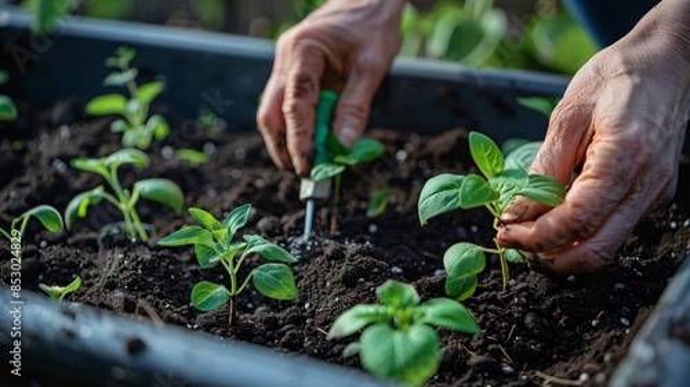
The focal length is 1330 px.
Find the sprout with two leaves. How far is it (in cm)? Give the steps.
Pixel: (489, 198)
Edges: (446, 292), (527, 143)
Size in the image = √((527 − 446)² + (292 − 143)²) = 170 px
True size ≈ 9.9 cm
Depth = focal length × true size / size in the image = 1330 × 9.9 / 170 = 77.5 cm
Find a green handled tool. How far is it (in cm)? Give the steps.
Pixel: (320, 158)
Edges: (305, 239), (329, 90)
Size in the image = √((329 − 305)² + (239 − 90)²) = 151 px
True size ≈ 10.7 cm
Depth = focal length × true size / size in the image = 1330 × 10.7 / 151 = 94.2 cm
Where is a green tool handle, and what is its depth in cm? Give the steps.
Pixel: (323, 125)
Edges: (316, 165), (327, 90)
Size in the image = √((327 − 316)² + (165 − 90)²) = 76 px
True size ≈ 5.5 cm
Depth = focal length × true size / size in the image = 1330 × 5.5 / 76 = 96.2 cm
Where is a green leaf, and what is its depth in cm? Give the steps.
Pixel: (446, 315)
Edges: (416, 308), (478, 325)
Size in the image = √((478 − 416)² + (325 − 308)²) = 64 px
True size ≈ 3.4 cm
Depth = focal length × true size / size in the image = 1330 × 3.4 / 64 = 70.7 cm
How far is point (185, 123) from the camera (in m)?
1.130
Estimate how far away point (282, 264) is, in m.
0.788
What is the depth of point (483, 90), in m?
1.049
